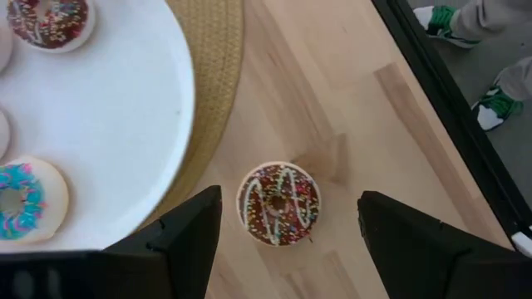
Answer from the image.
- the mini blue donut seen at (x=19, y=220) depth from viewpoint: 14.8 centimeters.
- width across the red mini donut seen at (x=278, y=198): 4.7 centimeters.
